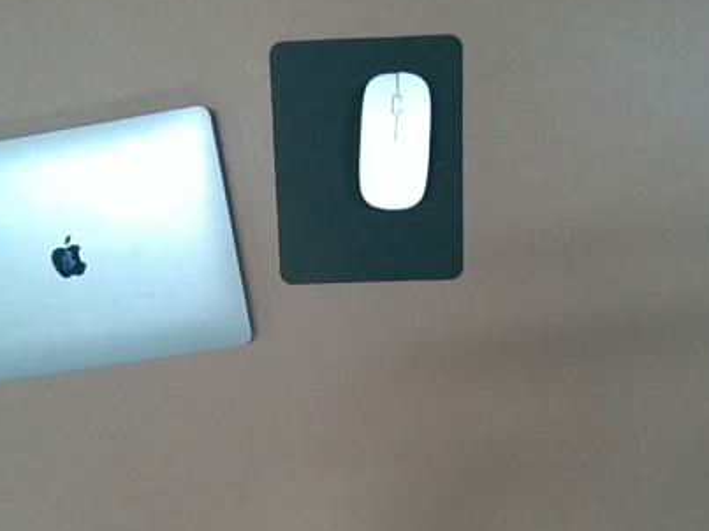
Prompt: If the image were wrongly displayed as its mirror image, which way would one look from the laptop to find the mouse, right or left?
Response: left

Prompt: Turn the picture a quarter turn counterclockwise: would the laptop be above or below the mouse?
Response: below

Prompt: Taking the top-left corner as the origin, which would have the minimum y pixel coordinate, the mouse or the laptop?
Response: the mouse

